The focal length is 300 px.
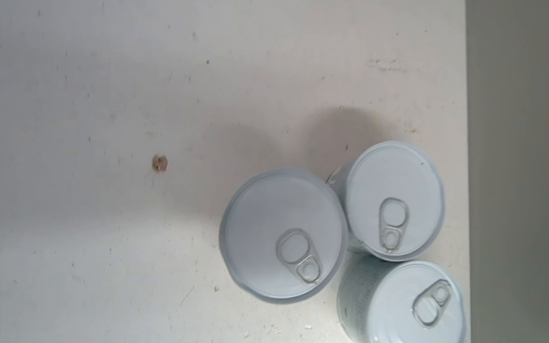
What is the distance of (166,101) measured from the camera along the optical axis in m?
0.245

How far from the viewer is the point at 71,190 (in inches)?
8.94

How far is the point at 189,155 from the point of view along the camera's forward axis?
0.239 m

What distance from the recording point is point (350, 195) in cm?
18.5

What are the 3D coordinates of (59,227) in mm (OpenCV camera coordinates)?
(-137, 37, 222)

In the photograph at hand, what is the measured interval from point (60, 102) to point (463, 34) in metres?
0.352

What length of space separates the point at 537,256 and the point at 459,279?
0.239ft

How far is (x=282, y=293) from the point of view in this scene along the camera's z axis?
0.168 metres

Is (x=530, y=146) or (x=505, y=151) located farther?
(x=505, y=151)

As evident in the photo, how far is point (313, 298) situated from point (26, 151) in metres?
0.216

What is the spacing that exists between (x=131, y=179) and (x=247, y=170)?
0.262 ft

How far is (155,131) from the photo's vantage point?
24.0cm

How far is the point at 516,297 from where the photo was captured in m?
0.197

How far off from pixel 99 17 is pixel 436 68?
283 mm

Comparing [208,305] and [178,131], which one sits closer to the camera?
[208,305]

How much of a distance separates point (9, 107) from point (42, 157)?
35 mm

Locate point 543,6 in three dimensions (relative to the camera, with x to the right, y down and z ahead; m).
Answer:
(0.207, -0.121, 0.207)

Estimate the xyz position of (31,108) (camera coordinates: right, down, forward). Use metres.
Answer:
(-0.156, -0.037, 0.235)

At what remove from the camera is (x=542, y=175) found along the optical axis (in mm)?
189

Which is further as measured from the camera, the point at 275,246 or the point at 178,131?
the point at 178,131

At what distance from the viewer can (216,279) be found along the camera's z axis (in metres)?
0.224
